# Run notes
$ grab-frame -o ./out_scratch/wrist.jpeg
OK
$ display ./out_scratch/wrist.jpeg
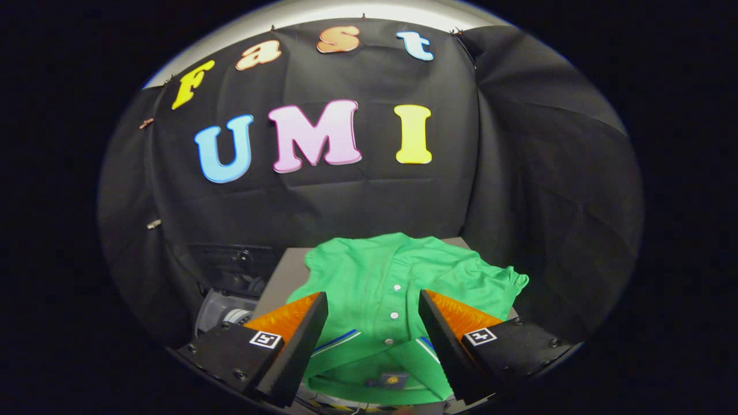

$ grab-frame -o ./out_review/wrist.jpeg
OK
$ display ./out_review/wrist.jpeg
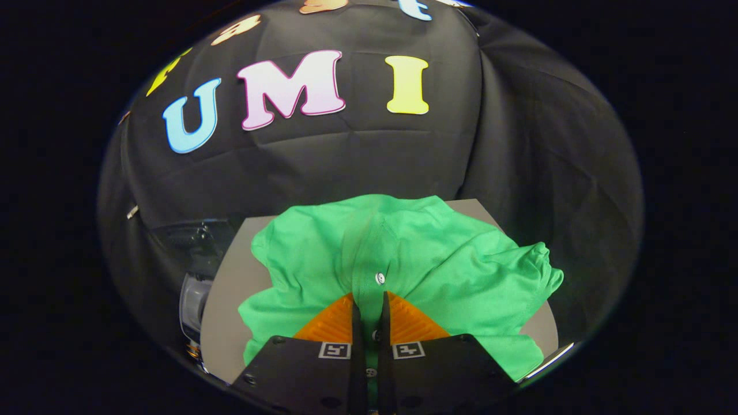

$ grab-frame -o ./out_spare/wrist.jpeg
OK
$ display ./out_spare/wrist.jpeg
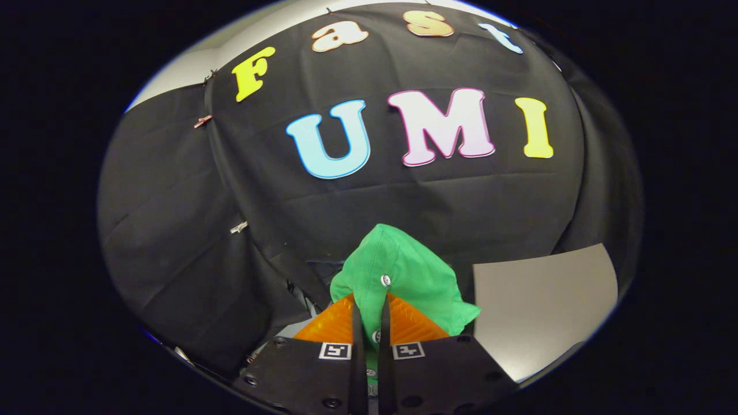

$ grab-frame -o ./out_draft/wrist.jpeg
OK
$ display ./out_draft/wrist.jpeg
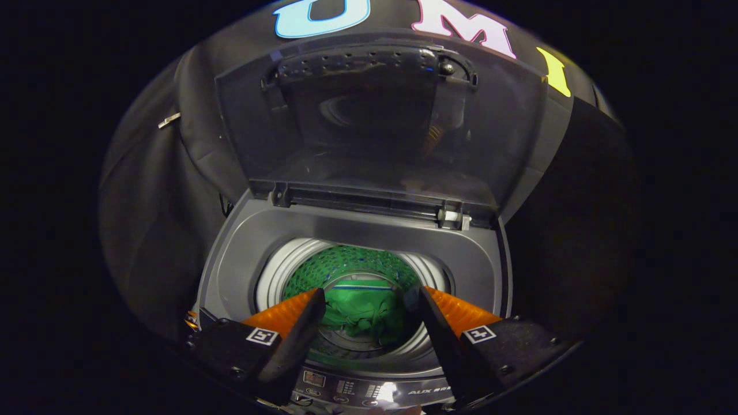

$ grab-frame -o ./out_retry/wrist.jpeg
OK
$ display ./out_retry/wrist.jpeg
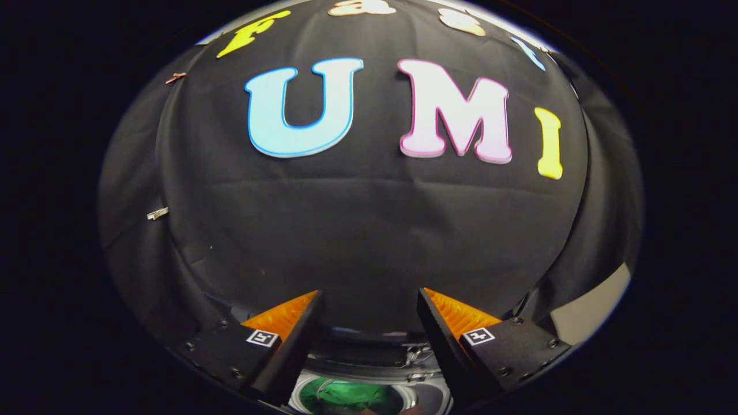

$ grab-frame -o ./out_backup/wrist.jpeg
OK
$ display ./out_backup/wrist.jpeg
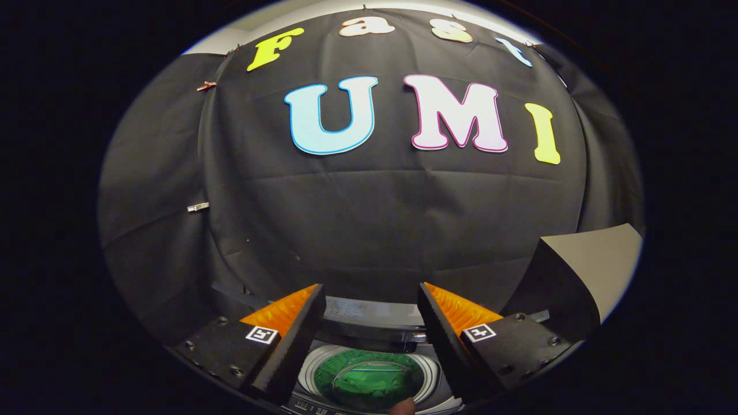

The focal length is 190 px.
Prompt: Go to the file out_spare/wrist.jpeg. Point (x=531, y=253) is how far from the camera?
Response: 756 millimeters

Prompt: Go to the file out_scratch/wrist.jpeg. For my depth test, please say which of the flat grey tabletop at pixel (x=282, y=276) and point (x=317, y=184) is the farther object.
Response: Point (x=317, y=184)

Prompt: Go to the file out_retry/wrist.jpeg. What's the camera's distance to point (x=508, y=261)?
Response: 583 millimeters

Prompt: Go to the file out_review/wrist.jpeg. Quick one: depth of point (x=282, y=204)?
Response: 701 millimeters

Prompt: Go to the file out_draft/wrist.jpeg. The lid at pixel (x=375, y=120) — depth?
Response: 154 millimeters

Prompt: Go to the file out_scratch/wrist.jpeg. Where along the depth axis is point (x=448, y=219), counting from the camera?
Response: 906 millimeters

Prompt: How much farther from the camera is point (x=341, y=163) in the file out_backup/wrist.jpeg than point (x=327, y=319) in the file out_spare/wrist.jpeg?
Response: 466 millimeters

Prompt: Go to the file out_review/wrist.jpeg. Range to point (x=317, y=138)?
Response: 583 millimeters

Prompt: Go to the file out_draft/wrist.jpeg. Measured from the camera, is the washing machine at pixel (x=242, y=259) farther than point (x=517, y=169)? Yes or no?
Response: Yes

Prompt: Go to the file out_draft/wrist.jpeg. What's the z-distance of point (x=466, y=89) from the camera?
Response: 111 millimeters

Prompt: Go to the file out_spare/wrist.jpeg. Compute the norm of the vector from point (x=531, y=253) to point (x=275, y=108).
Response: 1491 millimeters

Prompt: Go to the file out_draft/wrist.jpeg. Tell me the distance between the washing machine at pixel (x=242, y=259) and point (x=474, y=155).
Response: 326 millimeters

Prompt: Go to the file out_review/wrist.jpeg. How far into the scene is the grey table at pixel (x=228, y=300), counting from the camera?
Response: 148 millimeters

